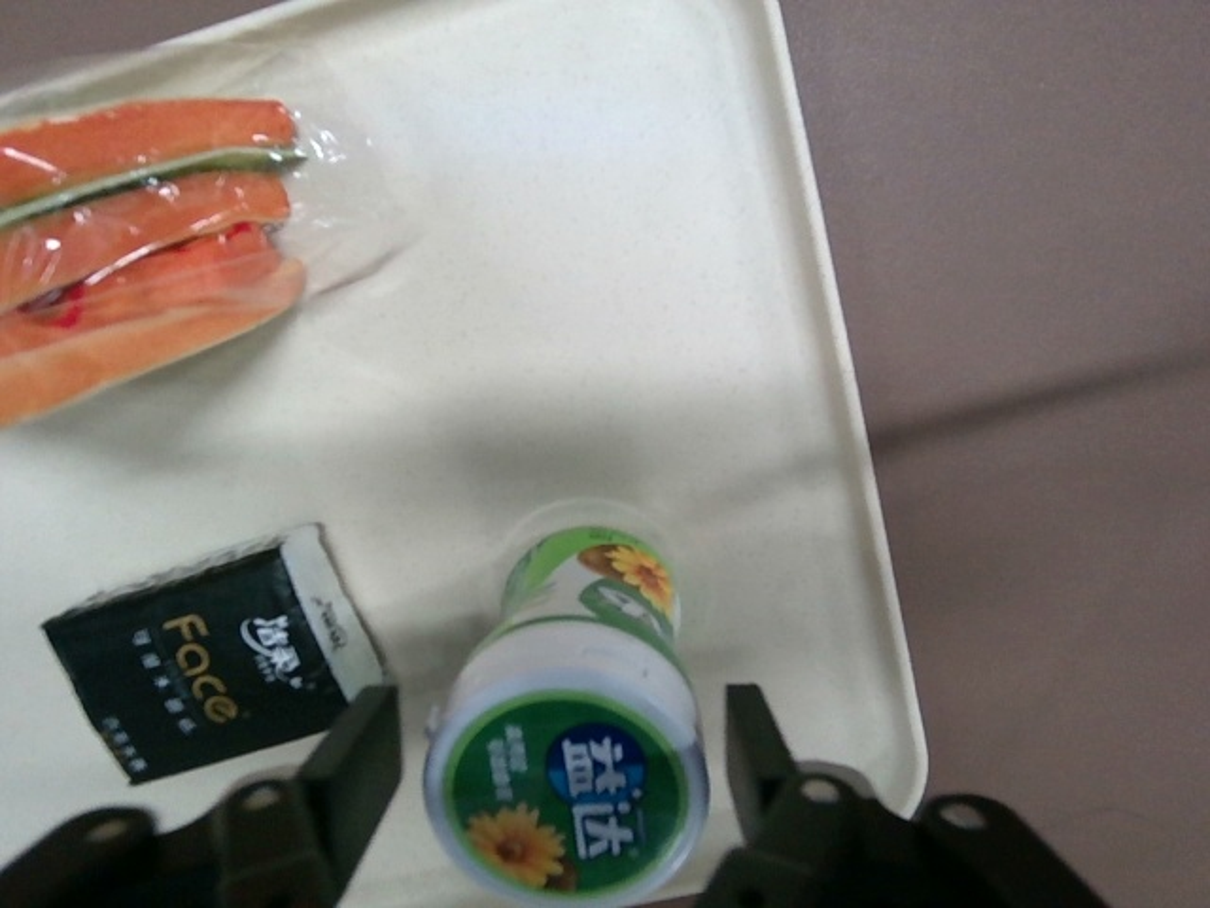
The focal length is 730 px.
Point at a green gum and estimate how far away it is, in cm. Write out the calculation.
Pixel: (568, 729)
Opposite edges: (430, 741), (696, 702)
Size in the image = √((696 - 430)² + (741 - 702)²) = 269 px
Actual size ≈ 5.0 cm
Depth = focal length · actual size / size in the image = 730 · 5.0 / 269 = 13.6 cm
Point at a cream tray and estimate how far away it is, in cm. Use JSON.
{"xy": [624, 286], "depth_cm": 19.4}
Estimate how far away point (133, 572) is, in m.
0.217
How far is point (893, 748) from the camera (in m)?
0.218
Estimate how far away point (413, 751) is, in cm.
22.8
